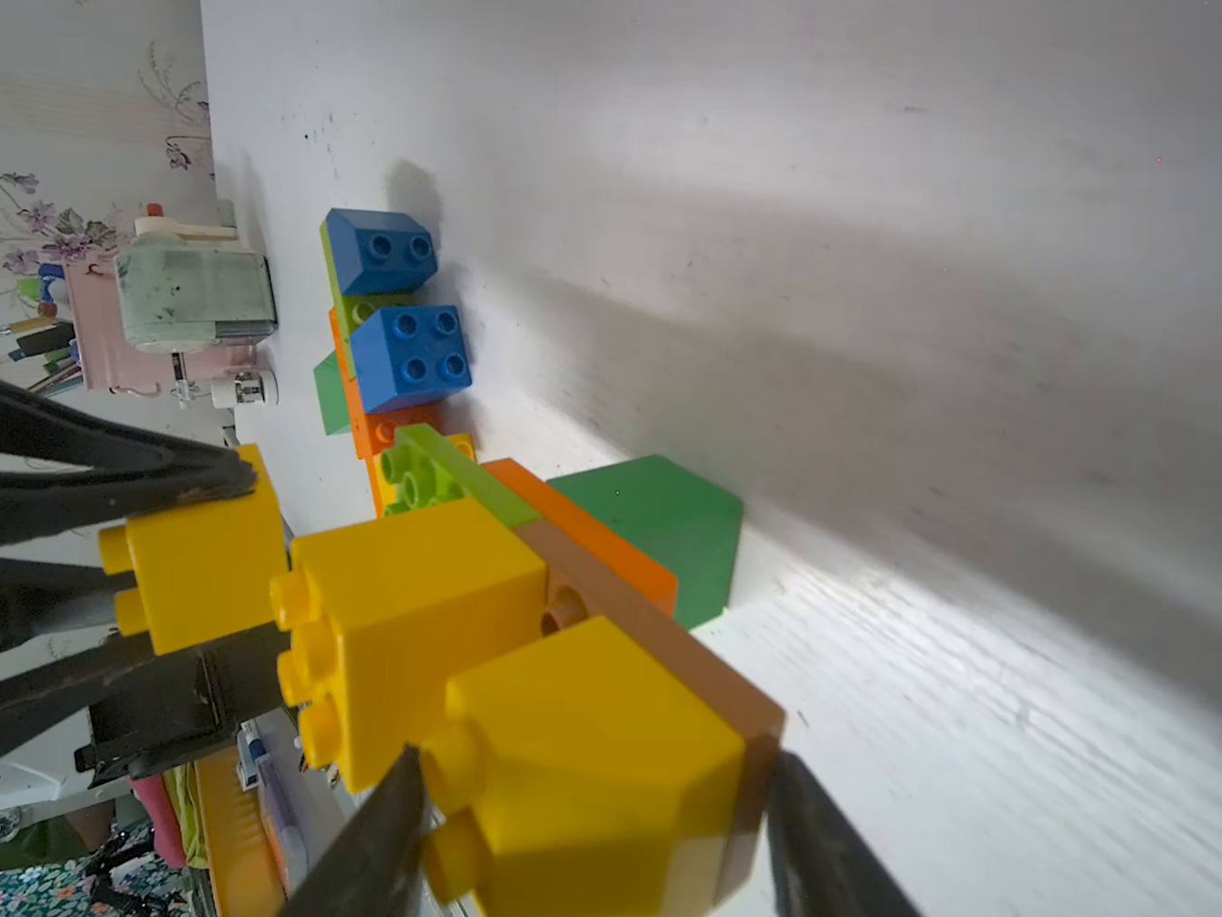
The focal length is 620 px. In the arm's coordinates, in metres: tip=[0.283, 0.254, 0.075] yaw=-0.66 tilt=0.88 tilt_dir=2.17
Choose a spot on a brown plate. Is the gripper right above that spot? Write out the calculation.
Brown plate: pixel (655, 642)
Spot straight below the gripper: (825, 627)
Error right in the picture ≈ 0.006 m (as if seen from straight overhead; perspective puts the point's pixel left of the landing spot)
Error up in the picture ≈ 0.023 m (as if seen from straight overhead; perspective puts the point's pixel below the landing spot)
Picture right, in the arm's axes = (cos(yaw), sin(yaw)) = (cos(-0.66), sin(-0.66)) = (0.790, -0.613)
Picture up, in the arm's axes = (-sin(yaw), cos(yaw)) = (0.613, 0.790)
Move = error right × picture right + error up × picture up = 0.006 × (0.790, -0.613) + 0.023 × (0.613, 0.790) = (0.019, 0.014) m
New position = tip + move = (0.283, 0.254) + (0.019, 0.014) = (0.302, 0.268) m
Distance to move = √(0.019² + 0.014²) = 0.024 m
Lined up (within 0.02 m)? 0.024 ≥ 0.02, so no
